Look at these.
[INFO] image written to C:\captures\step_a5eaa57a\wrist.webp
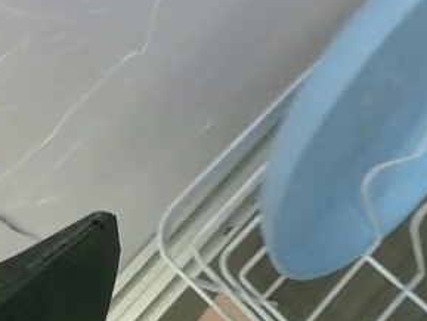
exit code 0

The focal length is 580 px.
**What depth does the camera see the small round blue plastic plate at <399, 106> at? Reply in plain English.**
From where the picture was taken, the small round blue plastic plate at <399, 106> is about 0.299 meters away.

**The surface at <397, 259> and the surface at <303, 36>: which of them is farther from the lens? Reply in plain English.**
Of the surface at <397, 259> and the surface at <303, 36>, the more remote from the camera is the surface at <303, 36>.

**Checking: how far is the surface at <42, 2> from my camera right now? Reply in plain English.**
The surface at <42, 2> appears at a camera distance of 0.283 meters.

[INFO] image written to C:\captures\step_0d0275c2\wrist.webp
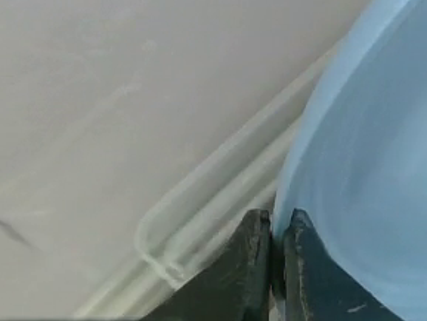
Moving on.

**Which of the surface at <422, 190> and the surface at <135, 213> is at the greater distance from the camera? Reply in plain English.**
For the surface at <422, 190> versus the surface at <135, 213>, the deeper object is the surface at <135, 213>.

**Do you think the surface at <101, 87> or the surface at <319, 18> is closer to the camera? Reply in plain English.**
Weighing the surface at <101, 87> against the surface at <319, 18> for camera distance, the nearer is the surface at <101, 87>.

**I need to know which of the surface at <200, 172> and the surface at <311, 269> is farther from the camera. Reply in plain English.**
Of the surface at <200, 172> and the surface at <311, 269>, the more remote from the camera is the surface at <200, 172>.

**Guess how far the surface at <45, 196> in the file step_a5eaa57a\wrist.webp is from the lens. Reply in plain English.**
The estimated depth of the surface at <45, 196> in the file step_a5eaa57a\wrist.webp from the camera is 0.363 meters.

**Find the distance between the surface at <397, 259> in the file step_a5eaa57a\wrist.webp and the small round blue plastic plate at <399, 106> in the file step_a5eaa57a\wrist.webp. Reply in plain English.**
distance from the surface at <397, 259> in the file step_a5eaa57a\wrist.webp to the small round blue plastic plate at <399, 106> in the file step_a5eaa57a\wrist.webp is roughly 0.103 meters

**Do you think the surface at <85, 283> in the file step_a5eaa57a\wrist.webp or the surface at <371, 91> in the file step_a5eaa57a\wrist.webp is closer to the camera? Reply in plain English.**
Between the surface at <85, 283> in the file step_a5eaa57a\wrist.webp and the surface at <371, 91> in the file step_a5eaa57a\wrist.webp, the one more in the foreground is the surface at <85, 283> in the file step_a5eaa57a\wrist.webp.

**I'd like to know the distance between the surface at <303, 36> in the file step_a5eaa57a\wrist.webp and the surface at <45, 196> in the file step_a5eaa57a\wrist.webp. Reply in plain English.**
As the crow flies, the surface at <303, 36> in the file step_a5eaa57a\wrist.webp to the surface at <45, 196> in the file step_a5eaa57a\wrist.webp is 0.226 meters.

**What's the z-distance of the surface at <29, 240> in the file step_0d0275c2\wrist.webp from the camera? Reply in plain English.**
The distance between the camera and the surface at <29, 240> in the file step_0d0275c2\wrist.webp comes out to 0.430 meters.

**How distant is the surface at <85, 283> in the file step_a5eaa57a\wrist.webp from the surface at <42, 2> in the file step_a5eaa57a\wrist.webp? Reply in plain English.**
The surface at <85, 283> in the file step_a5eaa57a\wrist.webp lies at a distance from the surface at <42, 2> in the file step_a5eaa57a\wrist.webp of about 0.194 meters.

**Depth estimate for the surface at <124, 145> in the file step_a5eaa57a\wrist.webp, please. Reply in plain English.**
The surface at <124, 145> in the file step_a5eaa57a\wrist.webp appears at a camera distance of 0.385 meters.

